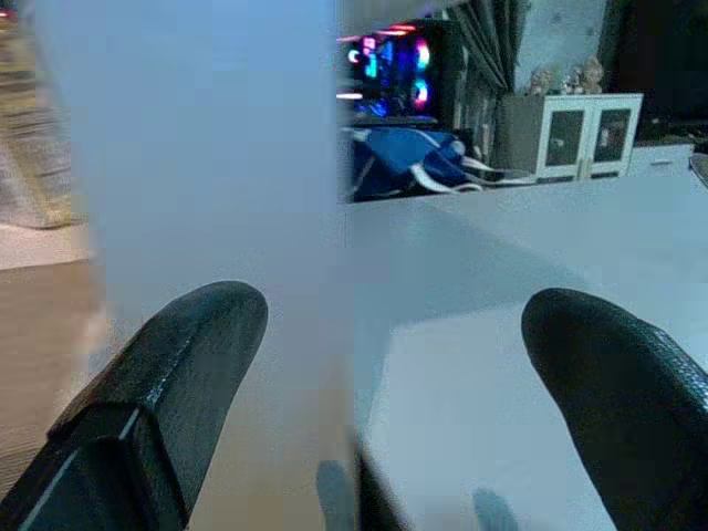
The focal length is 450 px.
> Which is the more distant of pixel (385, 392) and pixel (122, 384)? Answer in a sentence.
Pixel (385, 392), it's more distant.
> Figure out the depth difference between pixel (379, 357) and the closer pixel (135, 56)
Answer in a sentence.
It's 22.2 cm deeper.
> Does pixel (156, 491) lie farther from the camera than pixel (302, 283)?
No
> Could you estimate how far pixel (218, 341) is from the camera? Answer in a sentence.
I'd estimate 8.1 cm.
